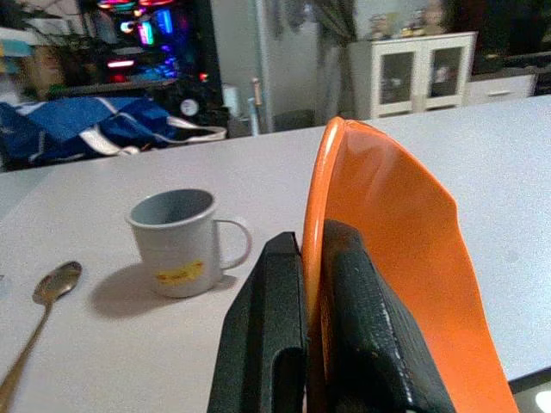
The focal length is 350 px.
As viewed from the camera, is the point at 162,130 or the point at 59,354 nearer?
the point at 59,354

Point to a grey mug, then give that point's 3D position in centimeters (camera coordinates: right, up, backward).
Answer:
(179,240), at (-8.0, -2.9, -28.7)

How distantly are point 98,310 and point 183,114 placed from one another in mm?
846

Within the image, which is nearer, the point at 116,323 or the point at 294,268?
the point at 294,268

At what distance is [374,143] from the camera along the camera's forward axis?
0.433 feet

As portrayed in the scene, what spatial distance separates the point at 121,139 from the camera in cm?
87.3

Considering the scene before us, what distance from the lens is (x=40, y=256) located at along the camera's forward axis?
0.390m

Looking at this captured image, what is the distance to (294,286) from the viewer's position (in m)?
0.069

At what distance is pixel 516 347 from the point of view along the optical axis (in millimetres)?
226

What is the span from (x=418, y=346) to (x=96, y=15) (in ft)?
4.781

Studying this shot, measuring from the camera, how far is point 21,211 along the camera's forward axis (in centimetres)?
52.2

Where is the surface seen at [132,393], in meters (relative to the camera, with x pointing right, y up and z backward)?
(-0.094, -0.122, -0.227)

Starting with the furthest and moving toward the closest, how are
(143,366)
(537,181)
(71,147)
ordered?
(71,147) > (537,181) > (143,366)

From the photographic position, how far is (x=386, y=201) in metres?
0.157

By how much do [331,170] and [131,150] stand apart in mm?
780

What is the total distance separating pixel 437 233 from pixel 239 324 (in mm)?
147

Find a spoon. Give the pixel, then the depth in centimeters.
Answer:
(58, 282), 33.8 centimeters

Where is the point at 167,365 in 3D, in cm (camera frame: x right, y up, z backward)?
(-7.7, -11.2, -24.5)

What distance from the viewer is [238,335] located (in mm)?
64
